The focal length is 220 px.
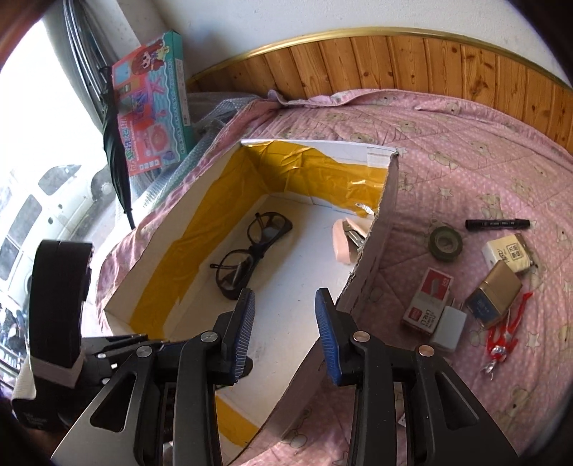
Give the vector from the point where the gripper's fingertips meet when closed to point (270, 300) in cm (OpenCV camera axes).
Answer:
(-1.7, 4.2, 14.0)

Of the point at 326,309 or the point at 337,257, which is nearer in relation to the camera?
the point at 326,309

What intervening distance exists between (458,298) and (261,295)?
0.246 meters

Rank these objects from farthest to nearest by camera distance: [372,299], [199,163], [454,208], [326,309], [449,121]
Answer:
1. [199,163]
2. [449,121]
3. [454,208]
4. [372,299]
5. [326,309]

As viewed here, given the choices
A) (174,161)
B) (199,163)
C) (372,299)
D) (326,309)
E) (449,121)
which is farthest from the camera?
(174,161)

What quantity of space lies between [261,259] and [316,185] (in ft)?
0.421

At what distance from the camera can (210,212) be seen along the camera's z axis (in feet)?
0.987

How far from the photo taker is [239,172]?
32.3 cm

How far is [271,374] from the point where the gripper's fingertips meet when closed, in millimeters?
142

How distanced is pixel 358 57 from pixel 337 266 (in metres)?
0.516

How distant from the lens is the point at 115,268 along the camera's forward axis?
1.312 ft

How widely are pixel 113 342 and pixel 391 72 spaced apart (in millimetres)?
684

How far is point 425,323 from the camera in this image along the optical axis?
0.580 feet

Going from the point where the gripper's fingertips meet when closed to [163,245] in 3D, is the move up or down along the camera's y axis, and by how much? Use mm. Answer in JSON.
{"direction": "up", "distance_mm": 27}

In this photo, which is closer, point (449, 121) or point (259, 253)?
point (259, 253)

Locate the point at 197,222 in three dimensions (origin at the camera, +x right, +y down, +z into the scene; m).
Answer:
(-0.118, -0.020, 0.287)

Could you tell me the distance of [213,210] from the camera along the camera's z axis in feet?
1.002

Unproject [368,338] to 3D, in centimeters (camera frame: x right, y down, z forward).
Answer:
(3.3, 3.9, 7.6)

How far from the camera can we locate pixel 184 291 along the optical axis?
28.5 cm

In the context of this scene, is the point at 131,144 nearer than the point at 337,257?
No

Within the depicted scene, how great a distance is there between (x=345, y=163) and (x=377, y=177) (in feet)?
0.130

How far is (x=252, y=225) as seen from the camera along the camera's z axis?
0.346 m

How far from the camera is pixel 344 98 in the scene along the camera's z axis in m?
0.489

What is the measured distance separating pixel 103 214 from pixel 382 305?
452.6 cm

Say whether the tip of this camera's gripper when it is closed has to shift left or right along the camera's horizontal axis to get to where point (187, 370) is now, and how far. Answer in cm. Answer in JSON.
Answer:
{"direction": "left", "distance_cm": 3.4}

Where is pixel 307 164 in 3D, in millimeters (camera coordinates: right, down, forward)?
(30, -93, 272)

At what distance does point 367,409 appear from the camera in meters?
0.043
